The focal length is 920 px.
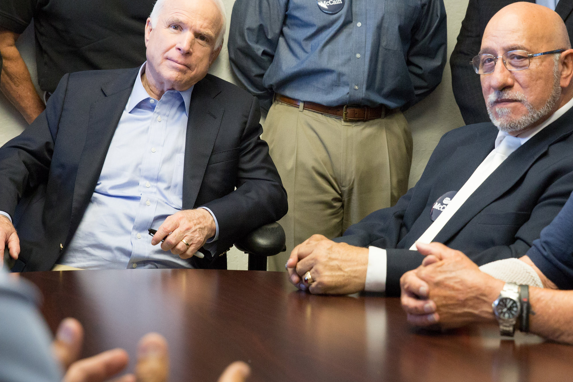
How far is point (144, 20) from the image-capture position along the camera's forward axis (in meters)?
3.63

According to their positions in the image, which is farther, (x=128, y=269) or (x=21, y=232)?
(x=21, y=232)

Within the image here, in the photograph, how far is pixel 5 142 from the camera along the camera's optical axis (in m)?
3.96

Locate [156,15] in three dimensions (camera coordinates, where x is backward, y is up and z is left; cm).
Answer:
(-312, 60, 44)

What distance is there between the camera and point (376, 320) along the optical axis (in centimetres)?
182

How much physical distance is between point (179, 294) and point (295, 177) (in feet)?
6.64

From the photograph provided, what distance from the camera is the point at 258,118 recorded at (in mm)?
3173

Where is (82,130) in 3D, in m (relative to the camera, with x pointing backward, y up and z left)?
(-2.98, 0.20, 0.65)

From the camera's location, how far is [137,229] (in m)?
2.85

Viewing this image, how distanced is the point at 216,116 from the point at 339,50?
1054mm

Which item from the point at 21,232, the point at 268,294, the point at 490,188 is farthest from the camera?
the point at 21,232

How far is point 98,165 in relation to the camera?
291 cm

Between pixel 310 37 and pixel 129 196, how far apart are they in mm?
1389

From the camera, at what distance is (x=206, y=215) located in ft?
9.04

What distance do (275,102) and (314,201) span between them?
0.48m

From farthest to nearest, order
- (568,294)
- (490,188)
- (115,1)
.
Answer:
(115,1) > (490,188) > (568,294)

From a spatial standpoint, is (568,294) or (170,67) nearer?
(568,294)

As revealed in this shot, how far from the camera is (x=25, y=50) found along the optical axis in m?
3.85

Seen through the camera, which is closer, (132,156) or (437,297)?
(437,297)

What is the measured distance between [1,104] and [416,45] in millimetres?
1833

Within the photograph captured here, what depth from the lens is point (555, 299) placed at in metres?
1.64

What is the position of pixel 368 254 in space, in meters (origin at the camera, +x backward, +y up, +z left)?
(-2.11, -0.15, -0.19)
